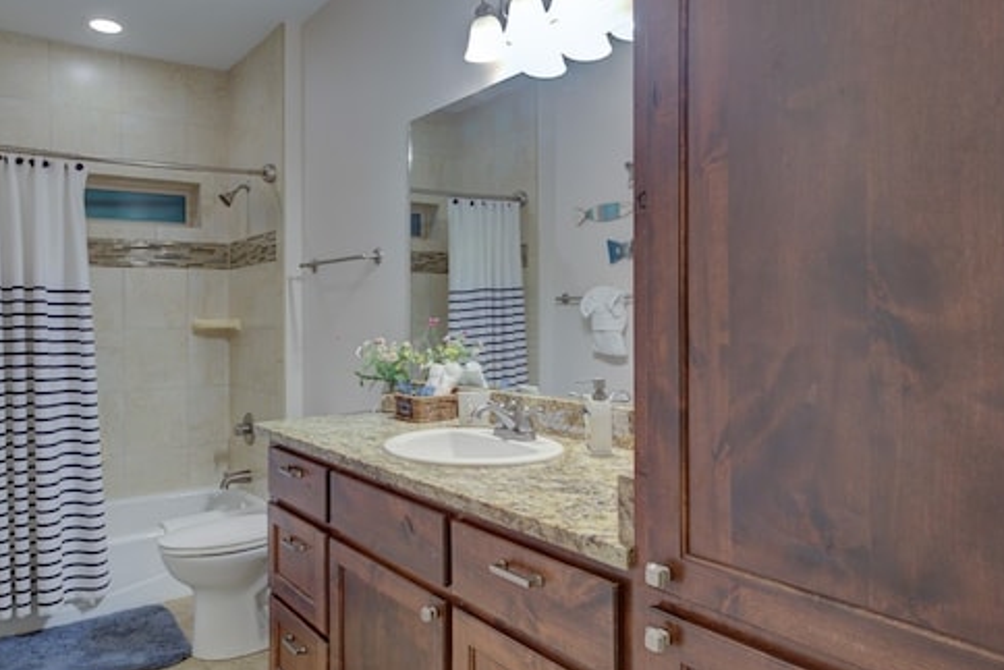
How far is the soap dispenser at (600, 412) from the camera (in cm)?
165.4
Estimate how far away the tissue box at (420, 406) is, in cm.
221.9
